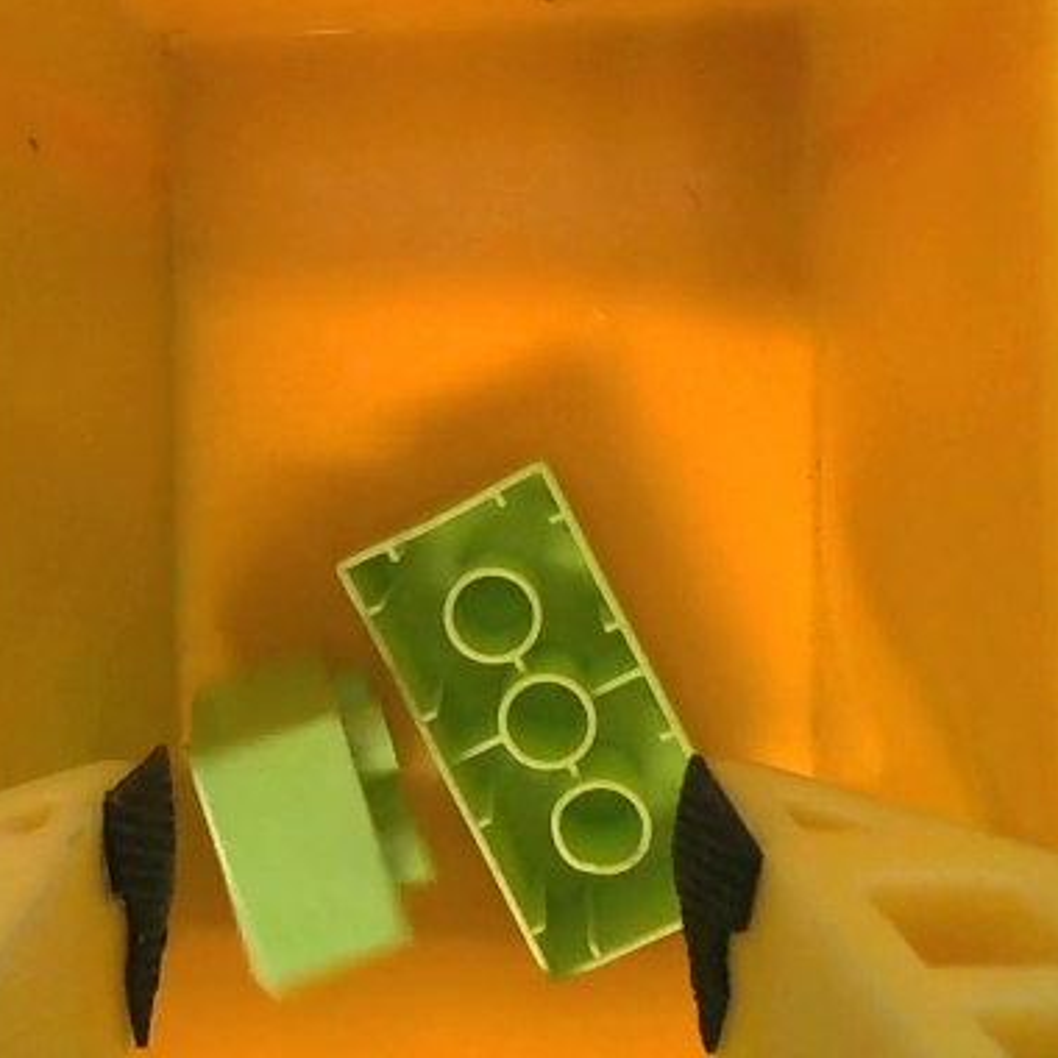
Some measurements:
Along the camera's viewing axis, the blurred green brick at column 304, row 822 is 14.0 cm out.
Along the camera's viewing axis, the upside-down light green brick at column 547, row 716 is 15.0 cm out.
To grasp the blurred green brick at column 304, row 822, the gripper must open about 2.4 cm.
